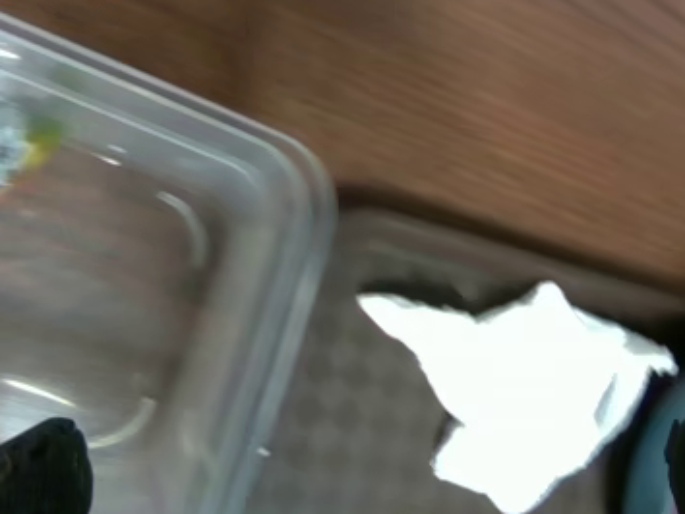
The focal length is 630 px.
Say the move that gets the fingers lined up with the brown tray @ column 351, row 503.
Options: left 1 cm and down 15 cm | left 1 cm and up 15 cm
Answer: left 1 cm and down 15 cm
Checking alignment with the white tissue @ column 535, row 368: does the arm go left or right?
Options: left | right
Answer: right
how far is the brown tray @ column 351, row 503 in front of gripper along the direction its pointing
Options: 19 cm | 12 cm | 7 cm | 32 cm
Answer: 12 cm
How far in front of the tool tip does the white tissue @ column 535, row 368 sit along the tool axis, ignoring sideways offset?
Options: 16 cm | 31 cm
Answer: 16 cm
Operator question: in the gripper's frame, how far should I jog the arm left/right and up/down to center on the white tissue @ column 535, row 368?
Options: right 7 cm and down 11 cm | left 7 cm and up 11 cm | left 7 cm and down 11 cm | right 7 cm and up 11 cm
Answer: right 7 cm and down 11 cm
